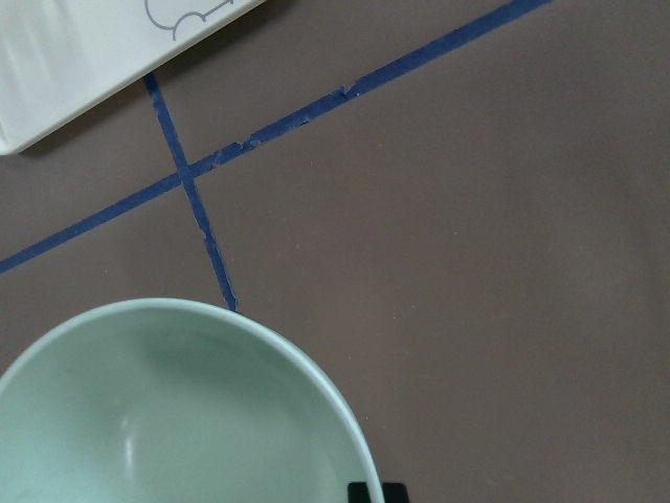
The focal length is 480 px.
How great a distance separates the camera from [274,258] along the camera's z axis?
333mm

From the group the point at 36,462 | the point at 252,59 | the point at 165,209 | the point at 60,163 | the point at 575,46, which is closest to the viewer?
the point at 36,462

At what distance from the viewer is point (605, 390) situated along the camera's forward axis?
10.71 inches

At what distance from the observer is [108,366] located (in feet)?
0.602

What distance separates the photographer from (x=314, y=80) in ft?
1.020

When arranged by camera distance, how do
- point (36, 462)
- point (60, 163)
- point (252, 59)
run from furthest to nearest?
point (60, 163), point (252, 59), point (36, 462)

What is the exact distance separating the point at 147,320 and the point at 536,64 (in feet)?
0.784

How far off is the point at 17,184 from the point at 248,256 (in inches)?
8.85

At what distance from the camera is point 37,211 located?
401mm

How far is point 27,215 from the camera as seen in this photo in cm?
40.5

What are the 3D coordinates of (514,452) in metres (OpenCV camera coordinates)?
(0.108, 0.122, 0.292)

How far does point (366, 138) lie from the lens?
303 millimetres

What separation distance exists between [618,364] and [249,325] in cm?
21.0

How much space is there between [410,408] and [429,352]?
0.130 feet

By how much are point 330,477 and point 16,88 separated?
1.305ft

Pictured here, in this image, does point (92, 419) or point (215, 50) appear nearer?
point (92, 419)

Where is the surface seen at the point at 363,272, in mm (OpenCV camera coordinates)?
(18, 15, 313)

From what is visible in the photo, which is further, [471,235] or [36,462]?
[471,235]

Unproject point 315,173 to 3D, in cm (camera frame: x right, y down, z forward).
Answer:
(-1.4, -5.0, 31.7)

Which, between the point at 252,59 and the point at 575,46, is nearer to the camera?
the point at 575,46

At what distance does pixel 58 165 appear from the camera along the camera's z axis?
38.9 centimetres

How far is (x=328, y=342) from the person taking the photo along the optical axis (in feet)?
1.069

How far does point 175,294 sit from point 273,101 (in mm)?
160
